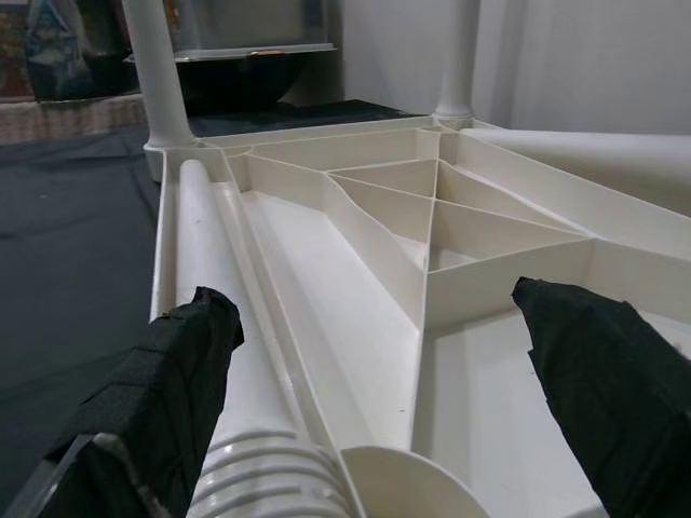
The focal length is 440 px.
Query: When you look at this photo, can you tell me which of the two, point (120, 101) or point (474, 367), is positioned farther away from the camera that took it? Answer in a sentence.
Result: Depth comparison of point (120, 101) and point (474, 367): the farther is point (120, 101).
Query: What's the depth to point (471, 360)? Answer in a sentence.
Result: Point (471, 360) has a depth from the camera of 0.192 m.
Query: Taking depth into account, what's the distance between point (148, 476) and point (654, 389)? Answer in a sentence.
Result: A straight line from point (148, 476) to point (654, 389) would be 0.073 m long.
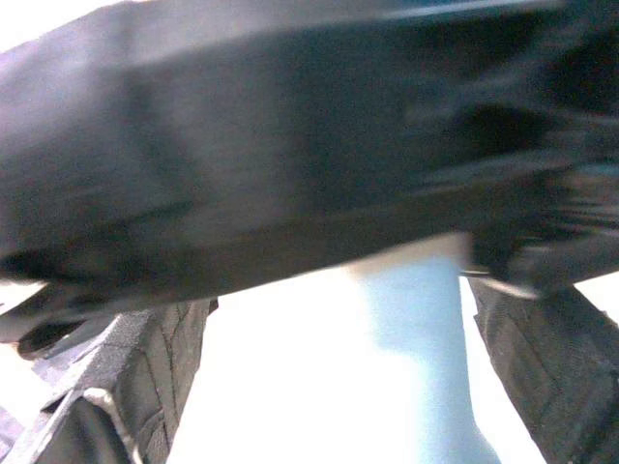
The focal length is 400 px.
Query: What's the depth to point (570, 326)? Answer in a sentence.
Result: Point (570, 326) has a depth from the camera of 0.065 m.
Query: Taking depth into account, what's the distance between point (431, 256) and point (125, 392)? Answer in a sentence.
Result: A straight line from point (431, 256) to point (125, 392) would be 0.056 m long.
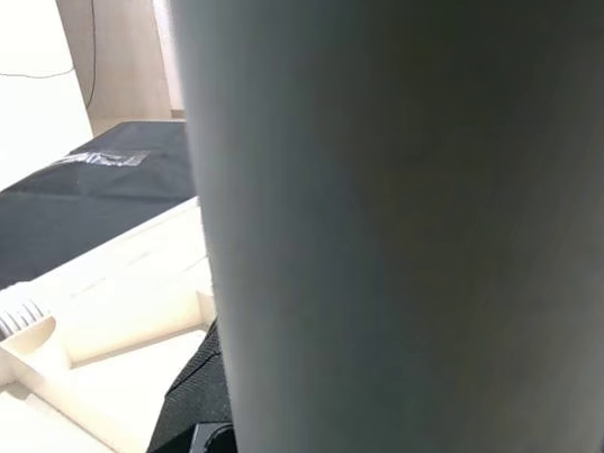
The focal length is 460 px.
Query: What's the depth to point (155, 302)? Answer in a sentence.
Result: Point (155, 302) has a depth from the camera of 0.335 m.
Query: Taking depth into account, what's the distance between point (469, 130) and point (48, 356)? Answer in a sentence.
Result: A straight line from point (469, 130) to point (48, 356) would be 0.330 m long.
